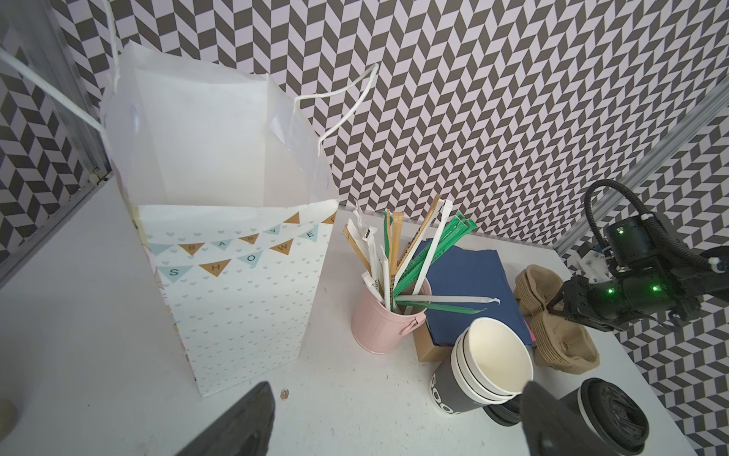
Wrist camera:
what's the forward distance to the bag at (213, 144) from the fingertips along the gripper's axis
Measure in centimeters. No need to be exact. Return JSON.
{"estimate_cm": 26}
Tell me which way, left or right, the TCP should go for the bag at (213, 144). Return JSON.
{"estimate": "left"}
